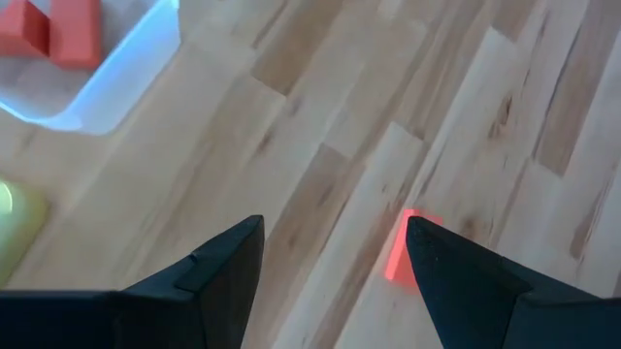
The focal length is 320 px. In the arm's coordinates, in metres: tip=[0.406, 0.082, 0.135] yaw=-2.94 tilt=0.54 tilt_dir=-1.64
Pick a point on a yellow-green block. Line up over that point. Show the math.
Yellow-green block: pixel (22, 202)
Where the gripper would land: (298, 232)
Gap right in the picture ≈ -0.176 m
Gap up in the picture ≈ 0.020 m
Picture right, in the arm's axes = (cos(yaw), sin(yaw)) = (cos(-2.94), sin(-2.94)) = (-0.980, -0.200)
Picture up, in the arm's axes = (-sin(yaw), cos(yaw)) = (0.200, -0.980)
Move = gap right × picture right + gap up × picture up = -0.176 × (-0.980, -0.200) + 0.020 × (0.200, -0.980) = (0.176, 0.016) m
Target = tip + move = (0.406, 0.082) + (0.176, 0.016) = (0.582, 0.098) m
Distance to move = √(0.176² + 0.016²) = 0.177 m
Lined up before moving (within 0.02 m)? 0.177 ≥ 0.02, so no
